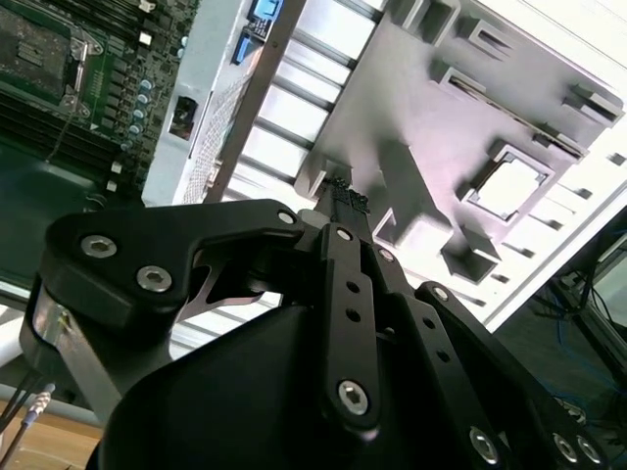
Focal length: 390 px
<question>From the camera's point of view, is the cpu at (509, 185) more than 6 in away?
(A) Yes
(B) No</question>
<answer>(A)</answer>
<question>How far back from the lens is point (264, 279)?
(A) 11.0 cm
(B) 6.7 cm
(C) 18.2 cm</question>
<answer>(A)</answer>
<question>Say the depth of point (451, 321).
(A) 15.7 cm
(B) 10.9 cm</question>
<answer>(B)</answer>
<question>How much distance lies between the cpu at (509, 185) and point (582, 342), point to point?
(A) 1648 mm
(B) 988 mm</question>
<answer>(A)</answer>
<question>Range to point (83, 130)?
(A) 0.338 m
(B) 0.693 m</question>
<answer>(A)</answer>
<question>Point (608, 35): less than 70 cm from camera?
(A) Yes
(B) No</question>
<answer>(A)</answer>
